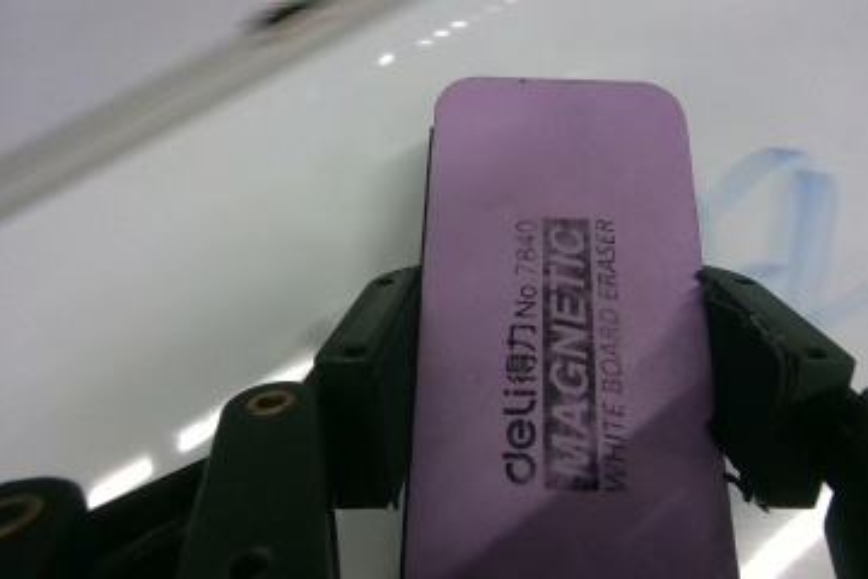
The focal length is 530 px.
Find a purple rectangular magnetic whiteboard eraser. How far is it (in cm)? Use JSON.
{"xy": [567, 486], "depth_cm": 7.5}
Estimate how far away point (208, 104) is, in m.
0.138
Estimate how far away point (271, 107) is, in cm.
13.8
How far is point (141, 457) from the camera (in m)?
0.109
